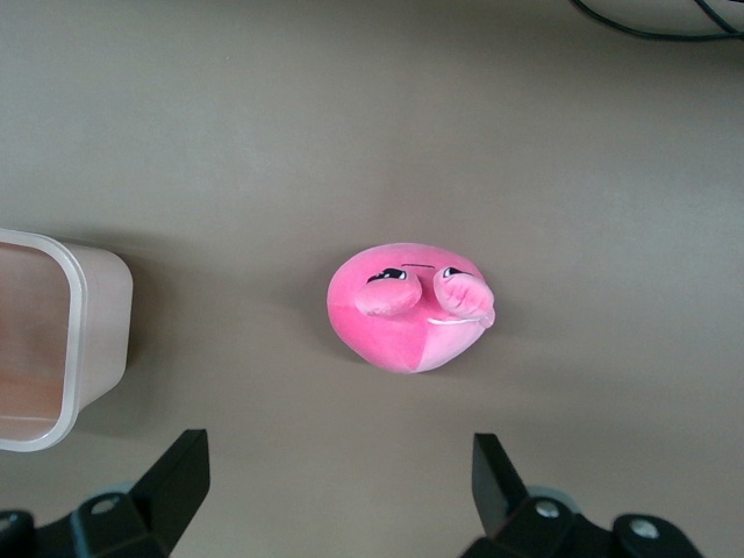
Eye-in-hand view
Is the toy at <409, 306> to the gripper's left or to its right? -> Right
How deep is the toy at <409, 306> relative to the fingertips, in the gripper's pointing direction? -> Approx. 0.239 m
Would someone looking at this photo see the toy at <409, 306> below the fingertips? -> No
